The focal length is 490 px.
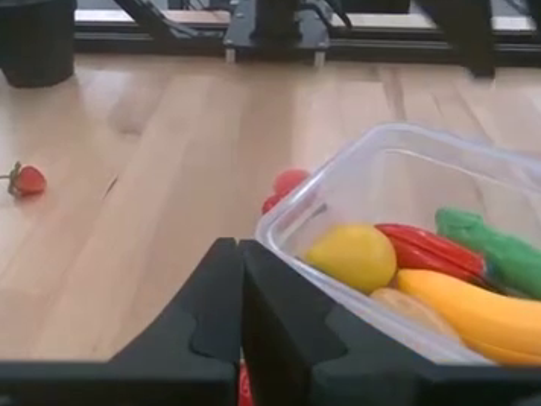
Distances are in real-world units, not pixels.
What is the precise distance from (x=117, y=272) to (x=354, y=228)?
15.3 centimetres

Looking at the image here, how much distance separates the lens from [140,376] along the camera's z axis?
0.109 ft

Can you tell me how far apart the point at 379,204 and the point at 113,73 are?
0.38m

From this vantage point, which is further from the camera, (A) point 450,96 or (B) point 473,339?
(A) point 450,96

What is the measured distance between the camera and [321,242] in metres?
0.30

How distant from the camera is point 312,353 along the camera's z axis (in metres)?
0.06

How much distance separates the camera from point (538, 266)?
30.9 cm

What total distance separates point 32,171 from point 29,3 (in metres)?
0.22

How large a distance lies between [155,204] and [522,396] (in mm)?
354

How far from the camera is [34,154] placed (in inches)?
16.69

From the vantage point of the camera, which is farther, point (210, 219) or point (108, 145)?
point (108, 145)

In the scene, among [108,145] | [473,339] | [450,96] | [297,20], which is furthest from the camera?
[297,20]

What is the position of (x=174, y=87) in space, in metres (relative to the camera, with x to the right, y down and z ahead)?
(-0.110, -0.131, 0.546)

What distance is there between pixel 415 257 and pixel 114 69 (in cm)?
43.5

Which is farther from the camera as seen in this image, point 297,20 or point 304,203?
point 297,20

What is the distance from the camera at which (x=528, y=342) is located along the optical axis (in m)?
0.27

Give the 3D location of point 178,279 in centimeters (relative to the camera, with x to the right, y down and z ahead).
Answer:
(-6.1, 4.9, 31.6)

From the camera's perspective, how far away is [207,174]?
412 mm

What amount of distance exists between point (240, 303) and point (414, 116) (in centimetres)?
47.0

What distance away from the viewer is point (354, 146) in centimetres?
31.3

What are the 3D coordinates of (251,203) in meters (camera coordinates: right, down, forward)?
(-0.016, 0.000, 0.385)

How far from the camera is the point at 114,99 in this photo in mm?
517

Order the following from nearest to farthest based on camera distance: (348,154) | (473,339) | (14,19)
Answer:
(473,339) < (348,154) < (14,19)
